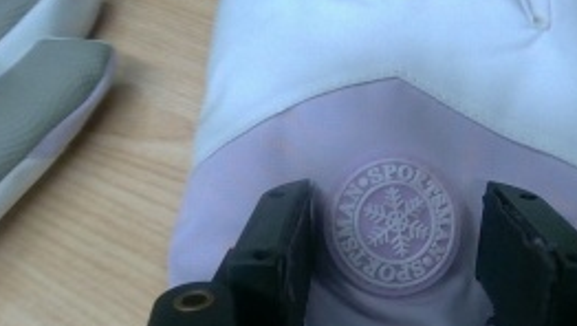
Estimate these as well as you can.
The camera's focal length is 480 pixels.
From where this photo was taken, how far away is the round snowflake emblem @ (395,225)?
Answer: Around 0.092 metres.
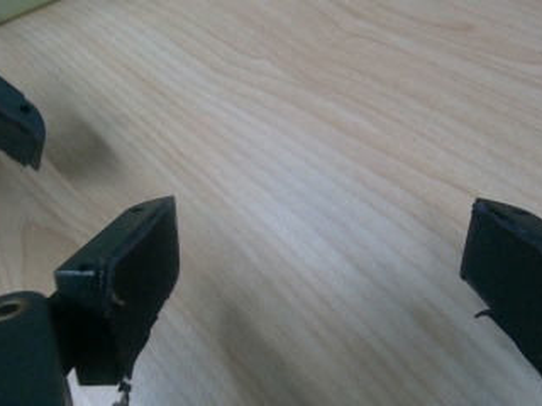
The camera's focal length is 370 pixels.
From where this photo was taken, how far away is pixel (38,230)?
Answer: Around 0.144 metres.
